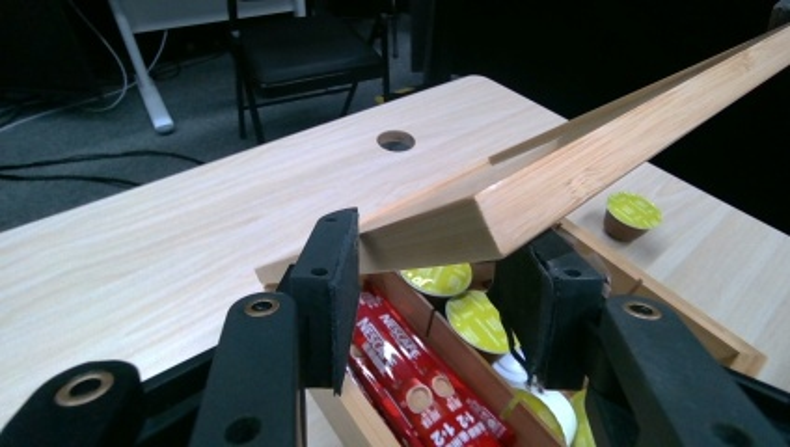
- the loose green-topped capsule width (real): 48 millimeters
